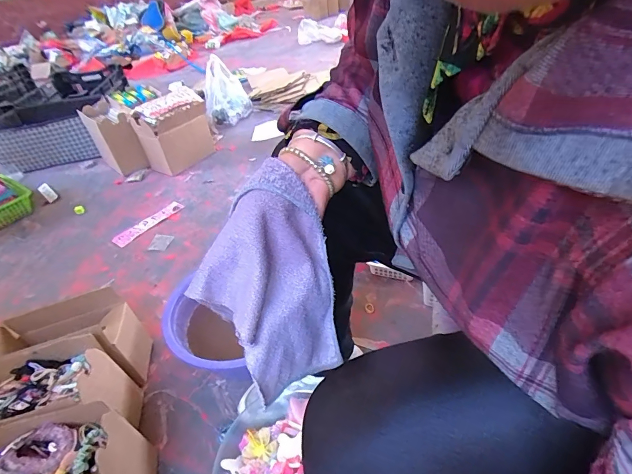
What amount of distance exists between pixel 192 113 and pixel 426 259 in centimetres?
143.0

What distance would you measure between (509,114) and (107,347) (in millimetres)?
699

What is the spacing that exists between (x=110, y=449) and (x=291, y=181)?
0.451 meters

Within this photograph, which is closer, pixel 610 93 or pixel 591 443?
pixel 610 93

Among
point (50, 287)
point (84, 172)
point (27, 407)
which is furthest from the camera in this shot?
point (84, 172)

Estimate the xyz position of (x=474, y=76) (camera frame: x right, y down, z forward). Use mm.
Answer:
(73, -74, 171)

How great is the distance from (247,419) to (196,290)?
1.252 ft

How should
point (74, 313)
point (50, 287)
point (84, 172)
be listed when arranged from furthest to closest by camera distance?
point (84, 172), point (50, 287), point (74, 313)

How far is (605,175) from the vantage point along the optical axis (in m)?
0.116

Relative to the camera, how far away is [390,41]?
0.195 metres

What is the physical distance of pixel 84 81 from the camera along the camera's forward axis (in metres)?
2.254

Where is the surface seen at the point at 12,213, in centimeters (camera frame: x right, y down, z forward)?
(-105.3, -8.2, 129.0)

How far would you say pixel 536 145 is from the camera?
0.411ft

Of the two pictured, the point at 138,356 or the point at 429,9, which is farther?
the point at 138,356

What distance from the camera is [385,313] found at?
0.808 metres

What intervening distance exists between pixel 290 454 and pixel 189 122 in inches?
50.21

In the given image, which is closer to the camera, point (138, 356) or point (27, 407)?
point (27, 407)

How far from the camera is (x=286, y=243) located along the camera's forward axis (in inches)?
12.73

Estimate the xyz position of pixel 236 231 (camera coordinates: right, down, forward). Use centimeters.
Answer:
(-6.5, -0.4, 30.5)

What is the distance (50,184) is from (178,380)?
1165 millimetres

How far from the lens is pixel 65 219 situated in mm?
1259

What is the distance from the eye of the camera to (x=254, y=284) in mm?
301

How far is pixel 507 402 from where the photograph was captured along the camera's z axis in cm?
21.9
